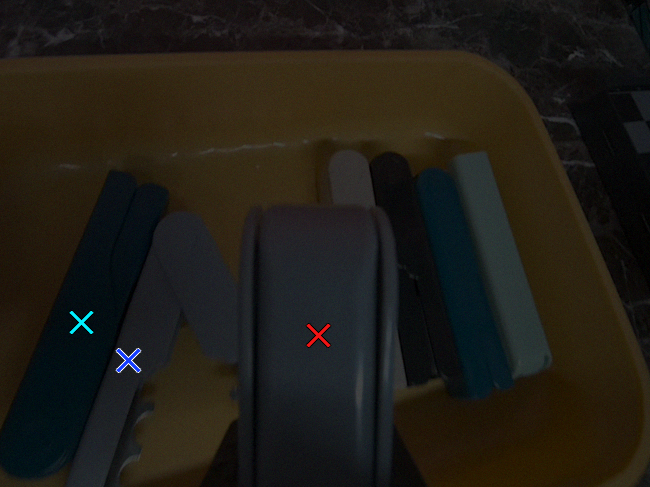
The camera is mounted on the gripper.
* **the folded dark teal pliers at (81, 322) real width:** 33 mm
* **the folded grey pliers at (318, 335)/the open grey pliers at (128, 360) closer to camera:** the folded grey pliers
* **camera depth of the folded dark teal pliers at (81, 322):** 200 mm
